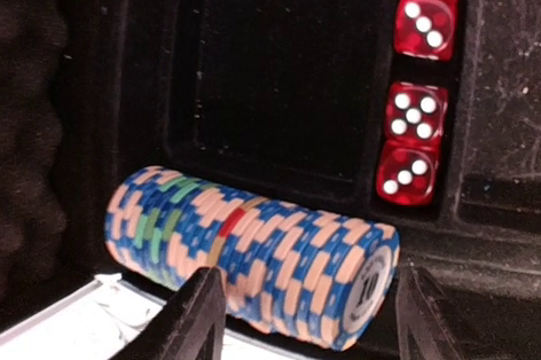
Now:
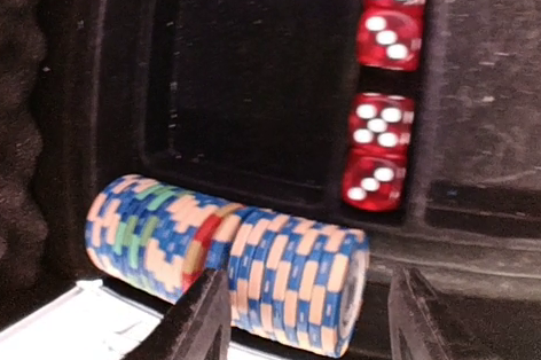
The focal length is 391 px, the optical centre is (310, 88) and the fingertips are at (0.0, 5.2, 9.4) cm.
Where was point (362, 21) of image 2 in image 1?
[398, 7]
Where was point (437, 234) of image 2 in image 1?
[471, 230]
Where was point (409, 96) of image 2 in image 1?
[445, 87]
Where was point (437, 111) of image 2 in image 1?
[472, 102]
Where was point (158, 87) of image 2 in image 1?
[183, 76]
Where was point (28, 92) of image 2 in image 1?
[48, 80]
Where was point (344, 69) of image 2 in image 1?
[377, 58]
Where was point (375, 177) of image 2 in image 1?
[411, 169]
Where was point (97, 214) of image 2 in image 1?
[118, 206]
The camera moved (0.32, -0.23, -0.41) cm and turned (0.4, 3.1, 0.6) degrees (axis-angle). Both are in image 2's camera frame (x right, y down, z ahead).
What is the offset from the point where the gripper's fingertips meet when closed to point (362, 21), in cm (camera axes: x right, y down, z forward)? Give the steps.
Same point in image 1: (398, 7)
Lens distortion: too large to triangulate
Depth ≈ 10.7 cm
Right of the camera = (x - centre x) · depth / focal length = (362 - 310) · 10.7 / 391 = 1.4 cm
Down from the camera = (y - centre y) · depth / focal length = (21 - 88) · 10.7 / 391 = -1.8 cm
From the fingertips = (right, down, depth) - fingertips = (1.4, -1.8, 10.7) - (0.0, 5.2, 9.4) = (1.4, -7.0, 1.3) cm
Is that point where the fingertips would close? no
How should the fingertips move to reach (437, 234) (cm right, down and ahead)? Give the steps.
Same point in image 1: (471, 230)
Lens distortion: too large to triangulate
Depth ≈ 10.3 cm
Right of the camera ≈ 3.6 cm
Down from the camera ≈ 4.2 cm
From the fingertips = (right, down, depth) - fingertips = (3.6, 4.2, 10.3) - (0.0, 5.2, 9.4) = (3.6, -1.0, 0.9) cm
Is that point where the fingertips would close? maybe
